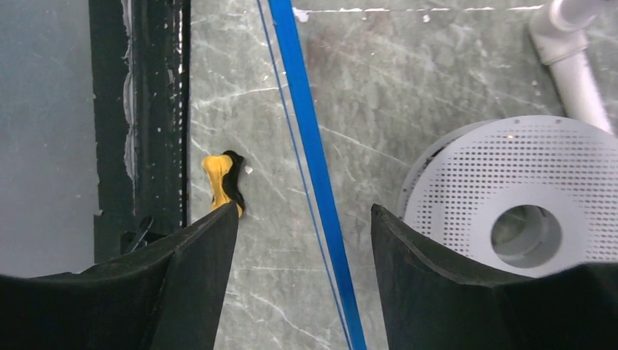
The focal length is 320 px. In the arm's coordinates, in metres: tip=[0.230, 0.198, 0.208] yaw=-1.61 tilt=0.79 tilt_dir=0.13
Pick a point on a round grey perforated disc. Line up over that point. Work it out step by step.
Round grey perforated disc: at (535, 162)
Spot straight below the gripper: (340, 173)
Gap right in the picture ~ 0.161 m
Gap up in the picture ~ 0.018 m
Picture right, in the arm's axes = (cos(yaw), sin(yaw)) = (cos(-1.61), sin(-1.61)) = (-0.039, -0.999)
Picture up, in the arm's axes = (-sin(yaw), cos(yaw)) = (0.999, -0.039)
Move = gap right * picture right + gap up * picture up = 0.161 * (-0.039, -0.999) + 0.018 * (0.999, -0.039) = (0.012, -0.162) m
Goal = tip + move = (0.230, 0.198) + (0.012, -0.162) = (0.242, 0.036) m
Distance to move = sqrt(0.012**2 + (-0.162)**2) = 0.162 m
Lined up before moving (within 0.02 m)? 0.162 >= 0.02, so no
